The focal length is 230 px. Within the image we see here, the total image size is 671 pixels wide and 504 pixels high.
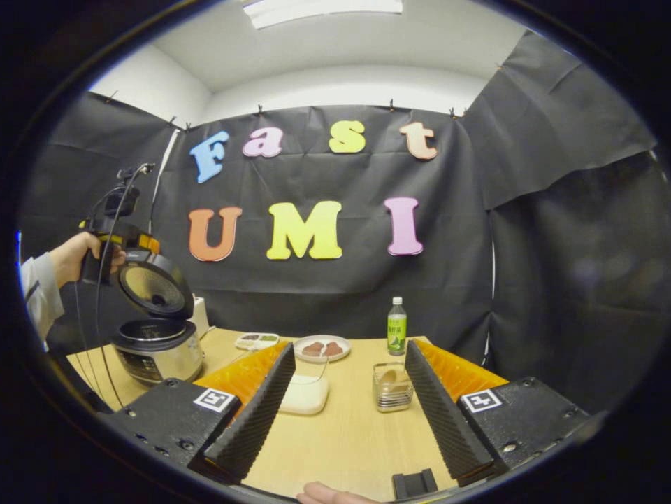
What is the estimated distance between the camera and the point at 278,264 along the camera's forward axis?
1.005 metres

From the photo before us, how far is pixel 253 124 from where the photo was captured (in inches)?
41.51

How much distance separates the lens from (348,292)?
3.190 feet

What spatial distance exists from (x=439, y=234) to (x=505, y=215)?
341 mm

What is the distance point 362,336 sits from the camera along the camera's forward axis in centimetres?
96.0

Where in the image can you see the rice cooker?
(159, 344)

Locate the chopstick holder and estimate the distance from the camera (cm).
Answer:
(392,388), 34.1 cm

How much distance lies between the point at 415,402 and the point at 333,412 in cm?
17.8

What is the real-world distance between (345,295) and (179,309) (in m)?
0.679

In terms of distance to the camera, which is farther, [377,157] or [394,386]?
[377,157]

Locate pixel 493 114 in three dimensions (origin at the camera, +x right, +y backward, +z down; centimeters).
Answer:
(73.7, -66.2, -75.7)

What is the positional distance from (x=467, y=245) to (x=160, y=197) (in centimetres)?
166.8

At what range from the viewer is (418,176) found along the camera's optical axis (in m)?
0.999

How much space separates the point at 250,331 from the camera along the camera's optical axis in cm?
95.8

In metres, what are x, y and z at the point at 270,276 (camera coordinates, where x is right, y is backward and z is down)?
(-0.296, -0.995, 0.124)

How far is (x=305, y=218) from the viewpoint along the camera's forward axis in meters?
1.034

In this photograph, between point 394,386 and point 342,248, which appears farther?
point 342,248

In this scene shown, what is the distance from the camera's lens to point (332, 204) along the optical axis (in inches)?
40.71

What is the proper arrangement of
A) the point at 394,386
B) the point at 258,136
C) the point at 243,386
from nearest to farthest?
the point at 243,386 → the point at 394,386 → the point at 258,136
